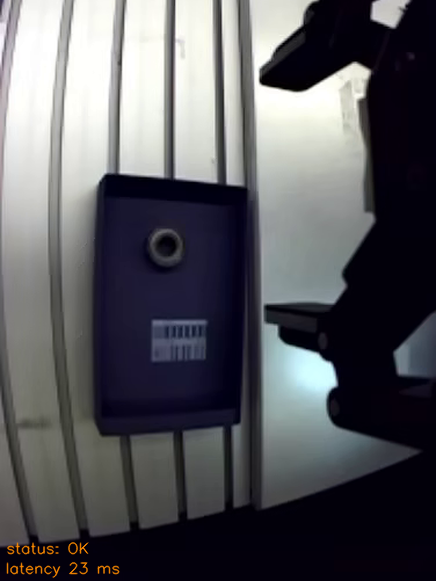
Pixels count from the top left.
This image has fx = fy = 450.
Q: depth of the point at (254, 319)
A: approx. 41.1 cm
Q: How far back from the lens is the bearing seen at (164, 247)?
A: approx. 37.5 cm
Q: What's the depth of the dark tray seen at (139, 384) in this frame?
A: approx. 37.4 cm
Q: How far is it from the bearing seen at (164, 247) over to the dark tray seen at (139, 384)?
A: approx. 11.9 cm
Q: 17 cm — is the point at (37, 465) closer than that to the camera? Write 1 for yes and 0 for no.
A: 0
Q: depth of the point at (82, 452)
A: approx. 36.2 cm
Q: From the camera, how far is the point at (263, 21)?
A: approx. 39.8 cm
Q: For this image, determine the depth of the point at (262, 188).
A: approx. 40.6 cm
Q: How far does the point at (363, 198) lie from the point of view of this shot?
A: approx. 45.5 cm
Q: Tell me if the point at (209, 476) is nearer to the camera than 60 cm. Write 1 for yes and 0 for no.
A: 1
